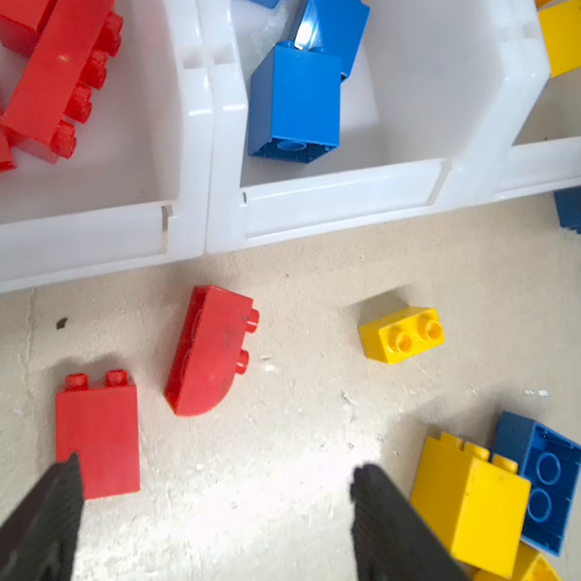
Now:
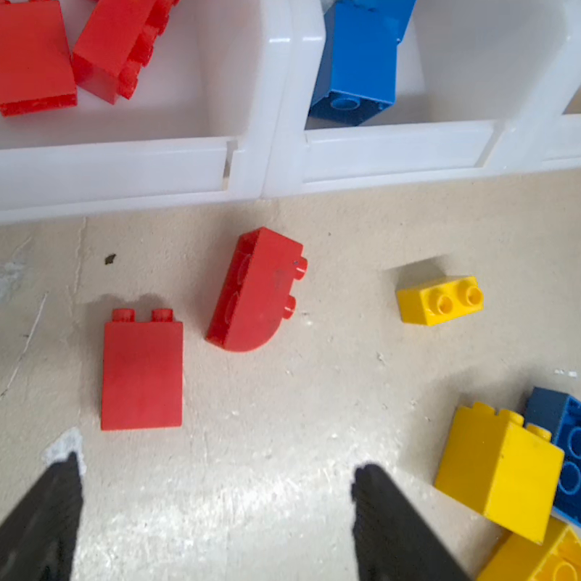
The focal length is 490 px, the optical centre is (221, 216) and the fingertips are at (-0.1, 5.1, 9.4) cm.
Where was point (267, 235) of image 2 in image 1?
[215, 292]
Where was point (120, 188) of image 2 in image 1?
[56, 261]
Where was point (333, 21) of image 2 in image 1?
[272, 67]
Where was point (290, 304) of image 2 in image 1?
[243, 359]
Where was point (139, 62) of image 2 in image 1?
[77, 120]
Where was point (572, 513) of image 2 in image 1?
[543, 540]
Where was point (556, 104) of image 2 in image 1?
[502, 140]
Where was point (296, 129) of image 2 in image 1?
[231, 190]
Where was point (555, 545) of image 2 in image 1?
[527, 572]
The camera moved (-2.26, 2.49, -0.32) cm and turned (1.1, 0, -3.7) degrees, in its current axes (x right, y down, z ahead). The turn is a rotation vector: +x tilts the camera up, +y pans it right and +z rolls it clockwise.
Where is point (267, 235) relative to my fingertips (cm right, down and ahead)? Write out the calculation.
Same point in image 1: (215, 292)
Lens distortion: small
With the camera's turn undone = (215, 292) rotated by (-1.1, 0, 3.7) degrees = (210, 301)
Shift in y = 301 - 235 = 66 px
Pixels from centre = 301 - 216 = 85 px
Depth = (focal length · move down - pixels from centre · move ahead) / shift = (490 · 2.49 - 85 · (-0.32)) / 66 = (1220.1 - (-27.2)) / 66 = 1247.3 / 66 = 18.9 cm
Right of the camera = (x - centre x) · depth / focal length = (267 - 221) · 18.9 / 490 = 1.8 cm
Down from the camera = (y - centre y) · depth / focal length = (235 - 216) · 18.9 / 490 = 0.7 cm
Offset = (right, down, depth) - fingertips = (1.8, 0.7, 18.9) - (-0.1, 5.1, 9.4) = (1.9, -4.4, 9.5) cm
Is that point where the fingertips would close? no
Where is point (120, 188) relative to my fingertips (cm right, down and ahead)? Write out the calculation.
Same point in image 1: (56, 261)
Lens distortion: small
With the camera's turn undone = (56, 261) rotated by (-1.1, 0, 3.7) degrees = (53, 260)
Shift in y = 260 - 188 = 72 px
Pixels from centre = 260 - 216 = 44 px
Depth = (focal length · move down - pixels from centre · move ahead) / shift = (490 · 2.49 - 44 · (-0.32)) / 72 = (1220.1 - (-14.08)) / 72 = 1234.18 / 72 = 17.1 cm
Right of the camera = (x - centre x) · depth / focal length = (120 - 221) · 17.1 / 490 = -3.5 cm
Down from the camera = (y - centre y) · depth / focal length = (188 - 216) · 17.1 / 490 = -1.0 cm
Offset = (right, down, depth) - fingertips = (-3.5, -1.0, 17.1) - (-0.1, 5.1, 9.4) = (-3.4, -6.1, 7.7) cm
Is that point where the fingertips would close? no
